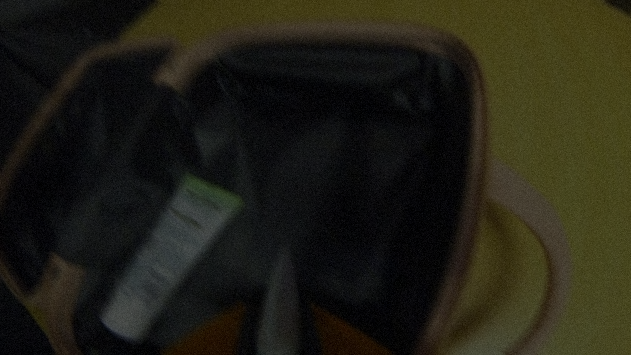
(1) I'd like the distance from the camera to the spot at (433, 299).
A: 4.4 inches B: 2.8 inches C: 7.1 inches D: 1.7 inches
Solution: A
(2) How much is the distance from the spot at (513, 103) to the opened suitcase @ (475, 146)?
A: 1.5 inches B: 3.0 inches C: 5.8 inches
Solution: C
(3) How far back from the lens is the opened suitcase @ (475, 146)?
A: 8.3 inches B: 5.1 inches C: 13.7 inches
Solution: B
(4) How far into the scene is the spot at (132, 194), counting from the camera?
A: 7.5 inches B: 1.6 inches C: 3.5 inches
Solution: A
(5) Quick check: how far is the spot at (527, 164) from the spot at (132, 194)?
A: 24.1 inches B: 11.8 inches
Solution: B
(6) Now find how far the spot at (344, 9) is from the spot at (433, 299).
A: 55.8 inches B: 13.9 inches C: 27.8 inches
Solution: B
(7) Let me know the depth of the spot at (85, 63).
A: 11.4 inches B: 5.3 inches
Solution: A
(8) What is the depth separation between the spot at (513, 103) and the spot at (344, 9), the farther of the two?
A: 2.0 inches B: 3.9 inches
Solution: B
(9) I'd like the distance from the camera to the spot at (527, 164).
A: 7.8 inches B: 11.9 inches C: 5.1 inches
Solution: A
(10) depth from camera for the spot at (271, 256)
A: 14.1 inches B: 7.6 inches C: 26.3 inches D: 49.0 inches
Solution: B
